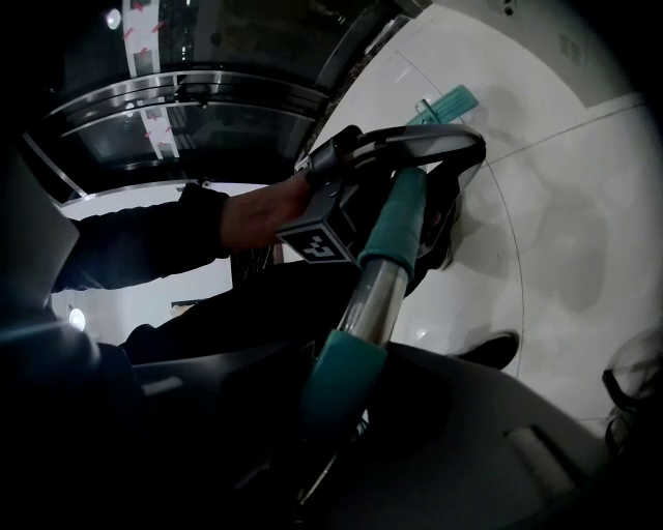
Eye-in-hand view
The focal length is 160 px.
Given the point at (298, 137) and the point at (452, 270), the farther one from the lens is the point at (298, 137).
distance from the point at (452, 270) to the point at (298, 137) is roughly 1640 millimeters
By my estimate, the point at (442, 262) is 417 millimeters from the camera.
Measured point to point, the point at (442, 262) and the point at (214, 180) are 1974 millimeters apart.
